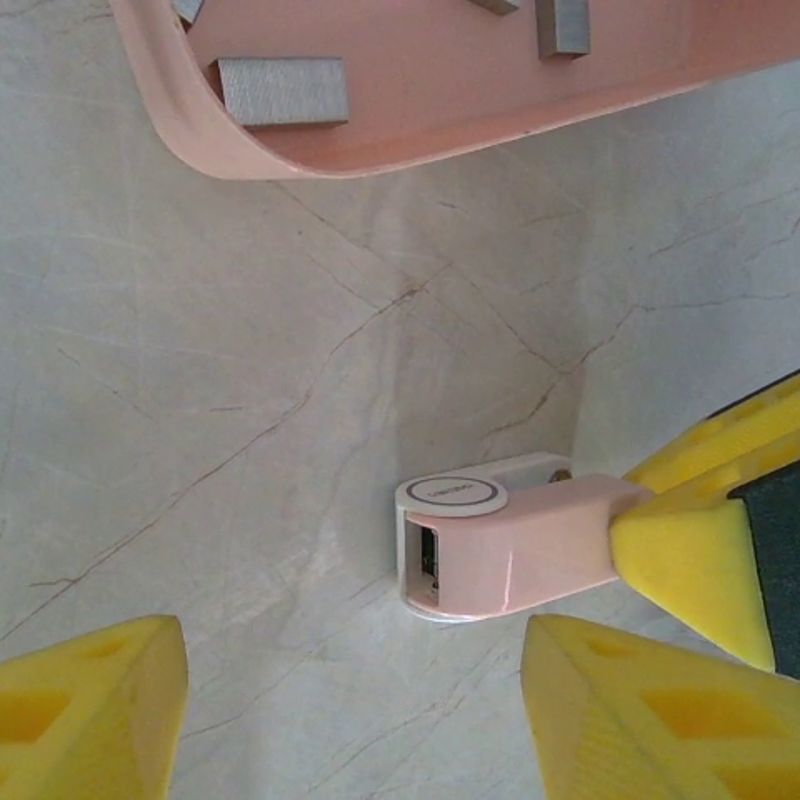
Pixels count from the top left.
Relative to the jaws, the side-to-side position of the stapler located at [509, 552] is 3.4 centimeters right.
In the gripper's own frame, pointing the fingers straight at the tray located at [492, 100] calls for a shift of 3.4 centimeters right and 6.9 centimeters up.
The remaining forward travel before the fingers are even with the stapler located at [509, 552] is 4.3 centimeters.
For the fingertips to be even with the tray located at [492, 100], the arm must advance 10.6 centimeters.
